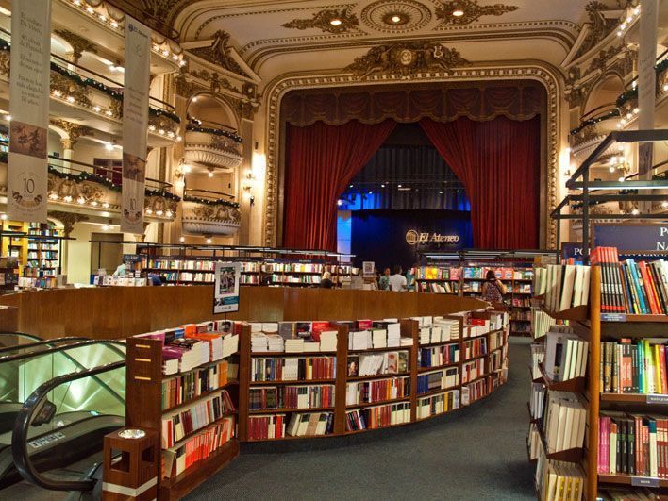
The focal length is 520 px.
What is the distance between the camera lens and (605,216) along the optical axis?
447 centimetres

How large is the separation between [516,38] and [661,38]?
523 cm

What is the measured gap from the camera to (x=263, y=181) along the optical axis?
17.7 m

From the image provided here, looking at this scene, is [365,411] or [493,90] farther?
[493,90]

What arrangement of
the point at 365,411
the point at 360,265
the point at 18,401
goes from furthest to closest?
1. the point at 360,265
2. the point at 365,411
3. the point at 18,401

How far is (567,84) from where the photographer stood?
1514 centimetres

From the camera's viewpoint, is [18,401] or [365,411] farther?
[365,411]

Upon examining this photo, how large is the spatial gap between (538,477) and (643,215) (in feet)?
10.0

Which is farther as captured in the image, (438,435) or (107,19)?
(107,19)

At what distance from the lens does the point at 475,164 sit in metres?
17.1

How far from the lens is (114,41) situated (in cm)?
1325

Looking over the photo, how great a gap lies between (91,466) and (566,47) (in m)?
16.3

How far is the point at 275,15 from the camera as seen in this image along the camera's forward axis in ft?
49.7

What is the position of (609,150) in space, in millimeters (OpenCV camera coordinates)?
(6828, -2474, 12868)

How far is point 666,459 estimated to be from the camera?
268cm

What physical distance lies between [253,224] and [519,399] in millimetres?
12415

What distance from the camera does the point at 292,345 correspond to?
4711 mm

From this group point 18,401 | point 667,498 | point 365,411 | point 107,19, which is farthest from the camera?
point 107,19

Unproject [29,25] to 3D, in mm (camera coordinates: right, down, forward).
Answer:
(-4000, -2951, 6765)

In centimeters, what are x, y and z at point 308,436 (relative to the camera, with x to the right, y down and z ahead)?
(-23, 168, 468)

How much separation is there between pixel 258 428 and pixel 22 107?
537cm

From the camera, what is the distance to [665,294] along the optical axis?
8.81 feet

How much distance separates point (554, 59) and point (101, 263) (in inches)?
651
